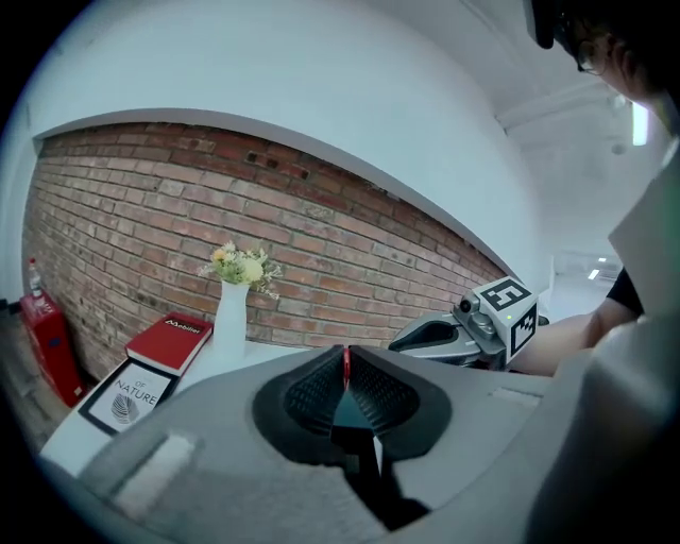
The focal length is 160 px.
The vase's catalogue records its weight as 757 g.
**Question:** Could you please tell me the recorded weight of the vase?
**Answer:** 757 g

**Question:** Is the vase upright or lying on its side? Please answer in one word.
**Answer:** Upright

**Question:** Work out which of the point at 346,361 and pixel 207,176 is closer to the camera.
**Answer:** The point at 346,361.

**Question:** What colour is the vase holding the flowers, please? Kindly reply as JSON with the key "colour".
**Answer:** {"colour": "white"}

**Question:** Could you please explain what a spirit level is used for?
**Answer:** A spirit level is used to check whether a surface is perfectly horizontal or vertical.

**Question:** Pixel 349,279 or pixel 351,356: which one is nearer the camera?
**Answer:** Pixel 351,356.

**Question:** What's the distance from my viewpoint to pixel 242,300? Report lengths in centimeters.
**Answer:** 39.2 cm.

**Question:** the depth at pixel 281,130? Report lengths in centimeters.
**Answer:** 35.9 cm.

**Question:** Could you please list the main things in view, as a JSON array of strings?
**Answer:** ["brick wall", "vase", "flowers", "books", "bottle", "gripper", "cube with printed markers", "person", "ceiling light"]

